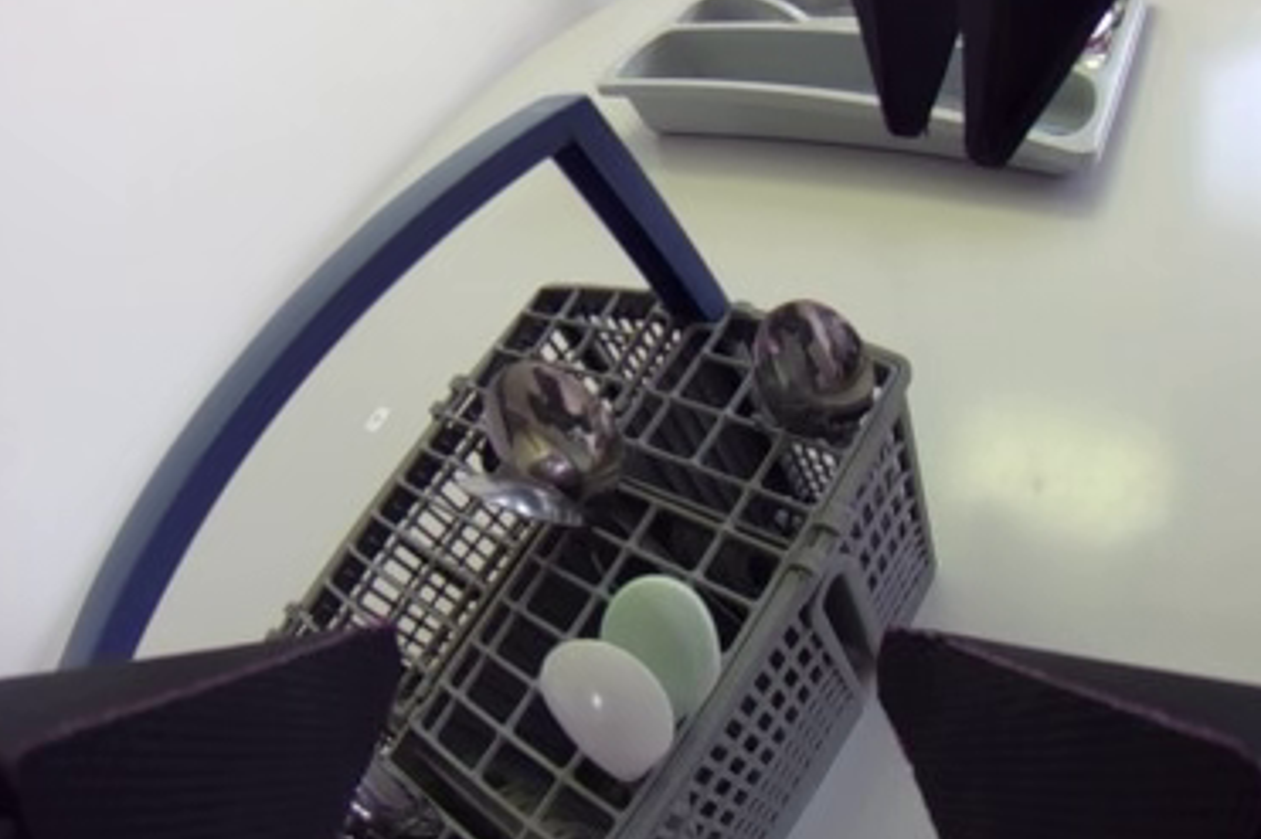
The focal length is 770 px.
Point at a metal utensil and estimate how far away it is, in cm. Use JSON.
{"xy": [810, 351], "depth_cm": 19.5}
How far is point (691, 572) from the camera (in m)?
0.190
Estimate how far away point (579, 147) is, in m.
0.176
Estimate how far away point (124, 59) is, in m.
0.500
